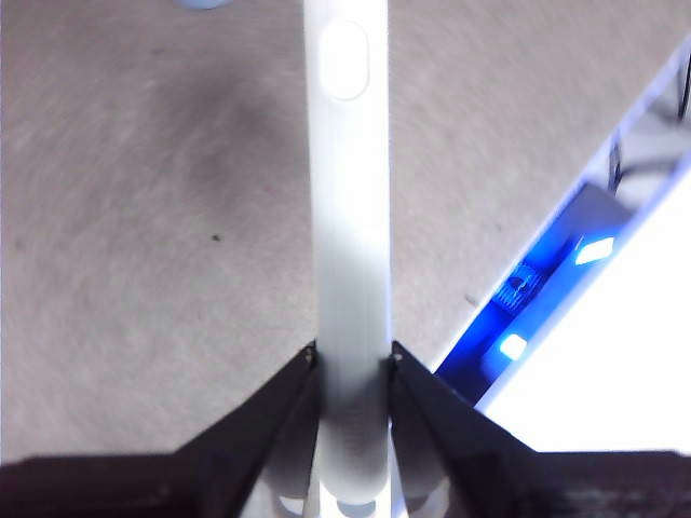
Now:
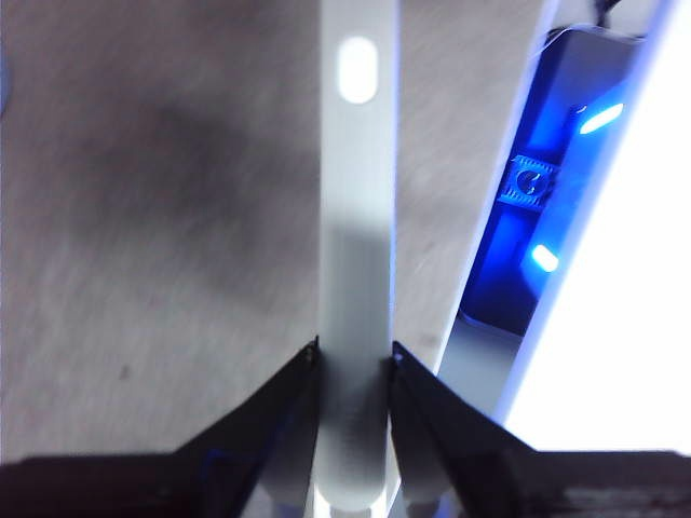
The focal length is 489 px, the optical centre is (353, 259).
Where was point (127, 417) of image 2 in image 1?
[204, 274]
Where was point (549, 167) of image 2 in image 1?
[537, 279]
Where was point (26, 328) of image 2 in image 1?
[155, 170]
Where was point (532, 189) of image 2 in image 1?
[516, 292]
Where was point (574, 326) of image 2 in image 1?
[591, 326]
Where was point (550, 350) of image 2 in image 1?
[567, 339]
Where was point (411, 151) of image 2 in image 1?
[517, 154]
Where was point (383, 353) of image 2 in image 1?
moved
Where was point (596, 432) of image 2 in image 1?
[580, 419]
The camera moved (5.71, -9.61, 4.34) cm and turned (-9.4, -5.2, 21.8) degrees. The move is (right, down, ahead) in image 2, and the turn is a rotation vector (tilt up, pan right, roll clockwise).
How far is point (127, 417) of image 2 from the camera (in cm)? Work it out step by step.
In image 1: (204, 274)
Lens distortion: small
Corrected for the turn = (204, 274) rotated by (9.4, 5.2, -21.8) degrees = (251, 241)
Disparity in y = 241 - 417 = -176 px
Pixels from centre = 241 - 259 = -18 px
Depth = (focal length * move down - pixels from centre * move ahead) / disparity = (489 * (-9.61) - (-18) * 4.34) / (-176) = (-4699.29 - (-78.12)) / (-176) = -4621.17 / (-176) = 26.3 cm
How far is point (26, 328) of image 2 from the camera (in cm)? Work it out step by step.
In image 1: (155, 170)
Lens distortion: small
Corrected for the turn = (155, 170) rotated by (9.4, 5.2, -21.8) degrees = (165, 163)
Disparity in y = 163 - 328 = -165 px
Pixels from centre = 163 - 259 = -96 px
Depth = (focal length * move down - pixels from centre * move ahead) / disparity = (489 * (-9.61) - (-96) * 4.34) / (-165) = (-4699.29 - (-416.64)) / (-165) = -4282.65 / (-165) = 26.0 cm
